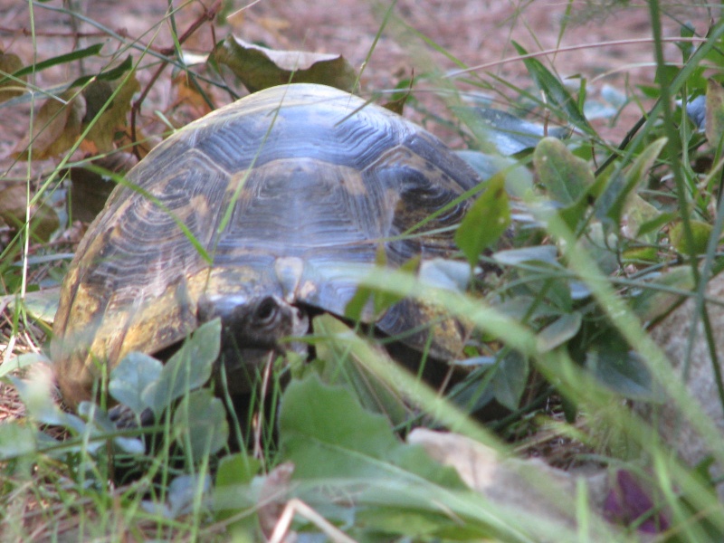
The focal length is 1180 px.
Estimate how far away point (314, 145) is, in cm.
43.3
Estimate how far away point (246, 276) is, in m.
0.39
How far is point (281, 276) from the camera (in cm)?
38.9
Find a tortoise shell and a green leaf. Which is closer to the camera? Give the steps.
Tortoise shell: pixel (258, 229), depth ≈ 41.0 cm
Green leaf: pixel (349, 441), depth ≈ 30.2 cm
Compare the depths: 30.2 < 41.0
Answer: green leaf
